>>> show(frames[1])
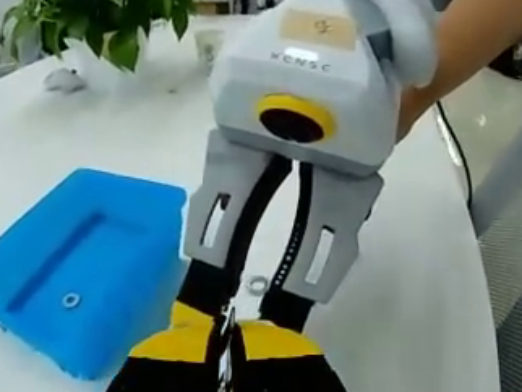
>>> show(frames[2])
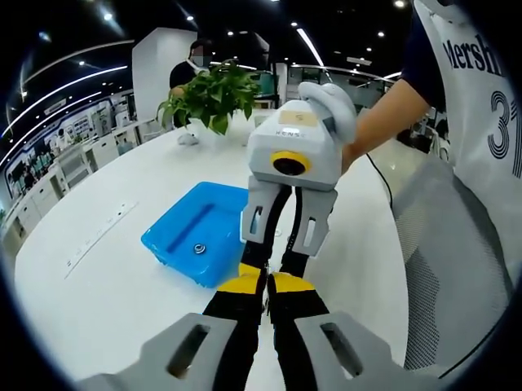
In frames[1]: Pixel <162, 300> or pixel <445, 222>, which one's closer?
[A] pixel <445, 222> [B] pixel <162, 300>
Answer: [B] pixel <162, 300>
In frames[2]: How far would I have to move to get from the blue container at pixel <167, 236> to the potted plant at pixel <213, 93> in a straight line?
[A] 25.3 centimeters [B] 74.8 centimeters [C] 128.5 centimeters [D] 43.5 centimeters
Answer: [D] 43.5 centimeters
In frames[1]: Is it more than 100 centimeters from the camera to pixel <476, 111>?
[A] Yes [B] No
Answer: [A] Yes
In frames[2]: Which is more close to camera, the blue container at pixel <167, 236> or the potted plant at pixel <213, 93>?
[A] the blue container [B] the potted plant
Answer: [A] the blue container
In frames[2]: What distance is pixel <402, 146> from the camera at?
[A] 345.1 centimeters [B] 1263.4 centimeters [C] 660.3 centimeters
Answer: [A] 345.1 centimeters
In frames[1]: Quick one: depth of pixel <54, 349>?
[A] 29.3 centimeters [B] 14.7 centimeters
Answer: [B] 14.7 centimeters
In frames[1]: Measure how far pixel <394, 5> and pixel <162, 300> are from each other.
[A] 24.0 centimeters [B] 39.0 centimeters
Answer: [A] 24.0 centimeters
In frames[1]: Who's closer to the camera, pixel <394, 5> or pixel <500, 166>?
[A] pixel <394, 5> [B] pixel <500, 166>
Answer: [A] pixel <394, 5>
